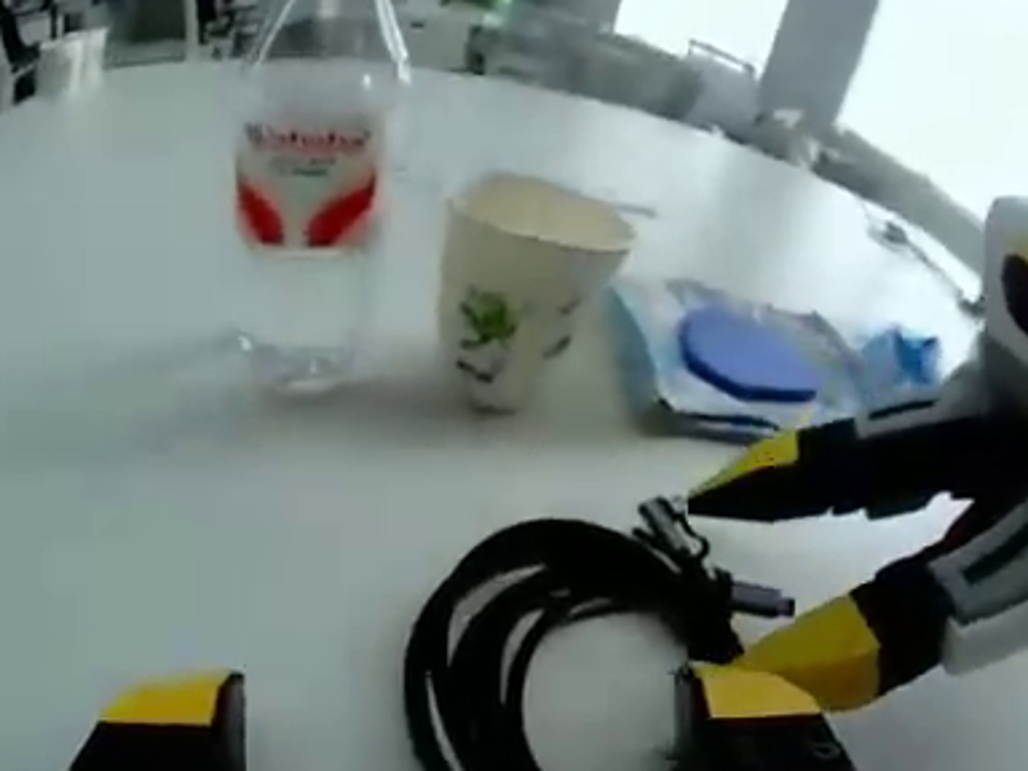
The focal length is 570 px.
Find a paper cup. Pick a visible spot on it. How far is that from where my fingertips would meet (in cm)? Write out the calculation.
Where the fingertips would meet: at (432, 656), depth ≈ 12.4 cm
Paper cup: at (534, 250), depth ≈ 17.5 cm
Forward = object depth − fingertip depth = 17.5 − 12.4 = 5.1 cm
Right of the fingertips ≈ 3.2 cm
Down from the fingertips ≈ -11.1 cm
Distance = √(forward² + right² + down²) = √(5.1² + 3.2² + (-11.1)²) = 12.6 cm
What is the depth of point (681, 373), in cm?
26.6
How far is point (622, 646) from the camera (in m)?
0.165
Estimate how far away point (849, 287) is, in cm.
49.0
